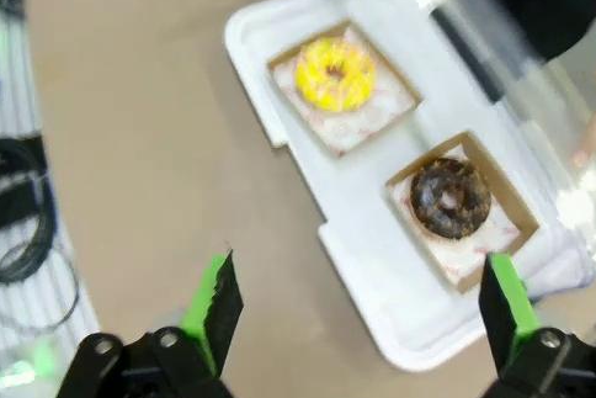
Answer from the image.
Should someone behind the camera, looking the same way, grab the dark chocolate donut seen at (450, 192) with their right or left hand to avoid reaching across their body?
A) left
B) right
Answer: B
Measuring distance in pixels from the image's bottom edge, which of the dark chocolate donut seen at (450, 192) or the yellow donut seen at (334, 69) is closer?
A) the dark chocolate donut
B) the yellow donut
Answer: A
Picture this frame reflected across its vertical center line. On which side of the yellow donut seen at (334, 69), left or right, does the dark chocolate donut seen at (450, 192) land?
A) left
B) right
Answer: A
Which half of a mirrored copy of this photo contains the donut box seen at (510, 226), right or left?
A) left
B) right
Answer: A
Treated as a south-up map, would the dark chocolate donut seen at (450, 192) lie to the north of the yellow donut seen at (334, 69)?
A) no
B) yes
Answer: B
